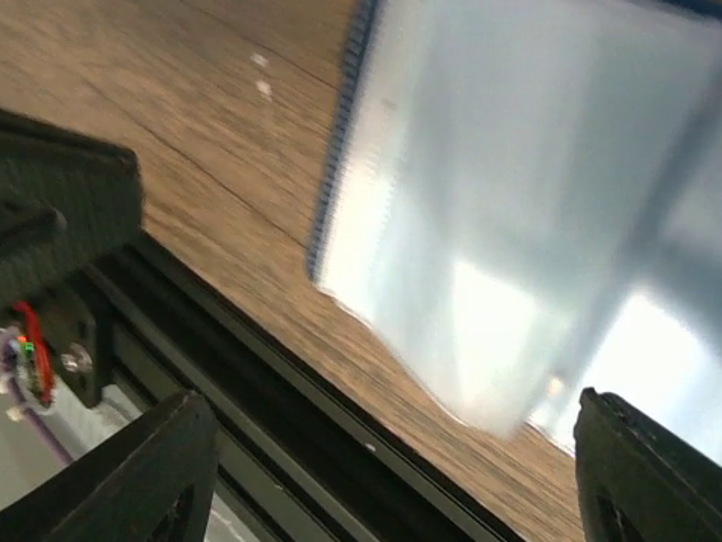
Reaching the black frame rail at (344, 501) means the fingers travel 17mm to the left, 108mm down and 73mm forward.
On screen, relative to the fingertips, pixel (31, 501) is lower.
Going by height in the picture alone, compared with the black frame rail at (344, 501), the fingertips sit higher.
